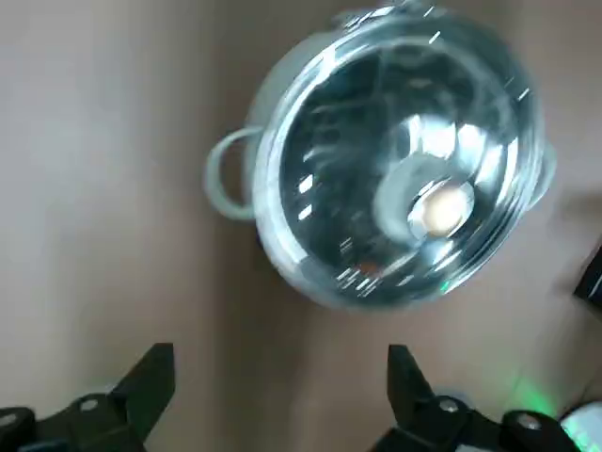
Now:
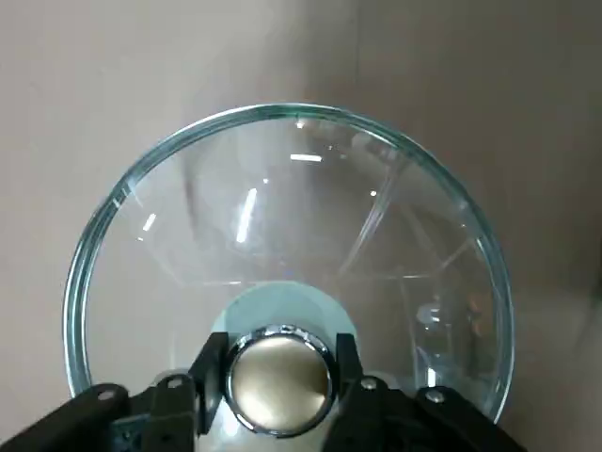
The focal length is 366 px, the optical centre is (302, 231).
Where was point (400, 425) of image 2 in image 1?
on the gripper
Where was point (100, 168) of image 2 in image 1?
out of view
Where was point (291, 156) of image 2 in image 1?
out of view
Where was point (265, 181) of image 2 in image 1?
out of view
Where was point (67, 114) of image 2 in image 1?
out of view
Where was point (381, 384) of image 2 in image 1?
on the gripper
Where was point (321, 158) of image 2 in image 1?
out of view
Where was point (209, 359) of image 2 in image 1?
on the gripper
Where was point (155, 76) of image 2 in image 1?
out of view
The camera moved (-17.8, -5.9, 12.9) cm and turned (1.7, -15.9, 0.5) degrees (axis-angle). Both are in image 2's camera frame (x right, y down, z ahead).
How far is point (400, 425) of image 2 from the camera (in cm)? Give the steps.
In image 1: it moves with the camera, so can't triangulate
Depth by eye ≈ 9.7 cm
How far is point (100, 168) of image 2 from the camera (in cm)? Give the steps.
In image 1: out of view, so can't triangulate
Depth by eye ≈ 28.2 cm
